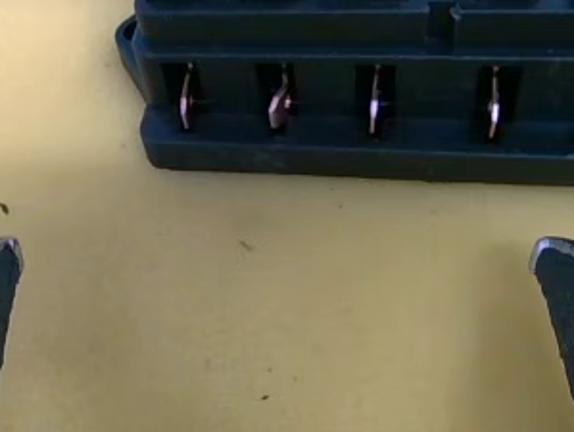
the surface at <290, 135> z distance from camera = 0.12m.
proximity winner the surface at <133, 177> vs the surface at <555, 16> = The surface at <555, 16>.
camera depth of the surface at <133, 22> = 0.14m.
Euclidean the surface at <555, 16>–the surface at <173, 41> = 0.05m.
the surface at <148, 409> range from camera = 0.10m.
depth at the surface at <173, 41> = 0.11m.
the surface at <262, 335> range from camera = 0.11m.
